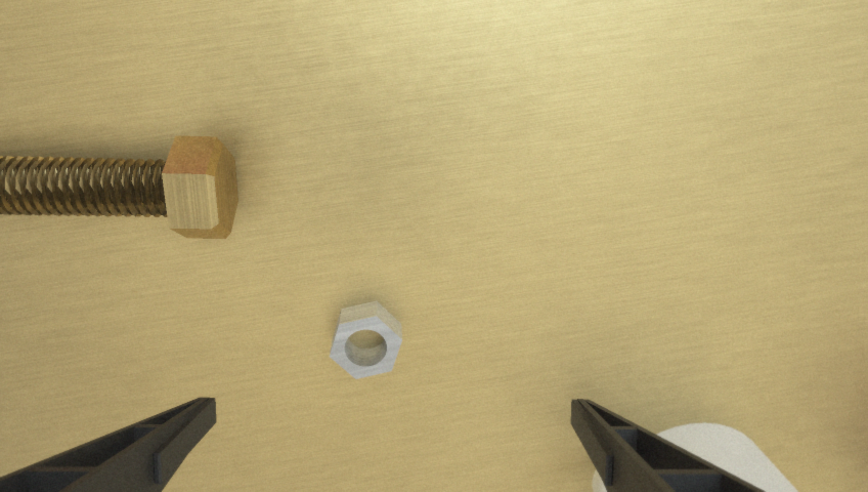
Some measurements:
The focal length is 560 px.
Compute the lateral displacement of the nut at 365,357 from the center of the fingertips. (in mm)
Left: 18 mm
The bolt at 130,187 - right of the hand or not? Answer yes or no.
No
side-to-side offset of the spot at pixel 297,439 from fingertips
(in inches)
Left: 2.0 in
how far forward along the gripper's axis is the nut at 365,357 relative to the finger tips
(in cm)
About 8.7 cm
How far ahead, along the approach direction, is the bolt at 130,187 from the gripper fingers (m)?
About 0.045 m
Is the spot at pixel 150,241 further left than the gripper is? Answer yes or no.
Yes
